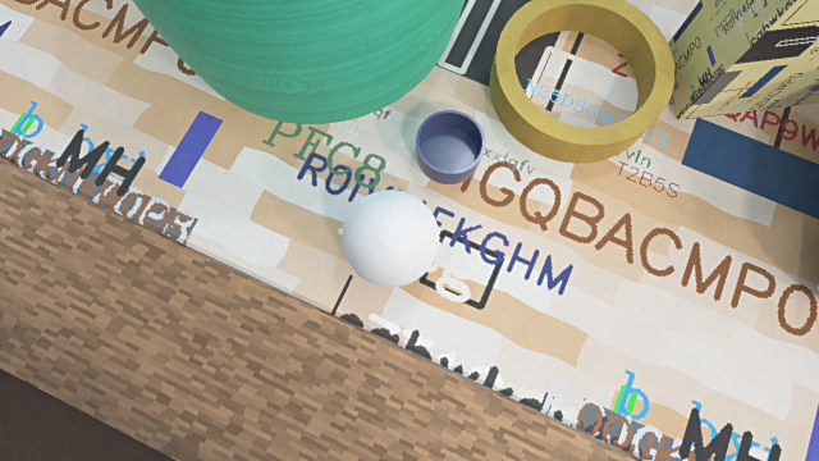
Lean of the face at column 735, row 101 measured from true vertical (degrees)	0°
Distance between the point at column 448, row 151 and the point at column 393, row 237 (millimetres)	81 mm
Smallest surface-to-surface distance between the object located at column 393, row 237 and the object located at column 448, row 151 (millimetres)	21 mm
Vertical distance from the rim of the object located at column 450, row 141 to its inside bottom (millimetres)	16 mm
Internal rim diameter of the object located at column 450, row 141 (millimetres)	34 mm
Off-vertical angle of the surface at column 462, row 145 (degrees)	90°
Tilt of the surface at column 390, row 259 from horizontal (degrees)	40°
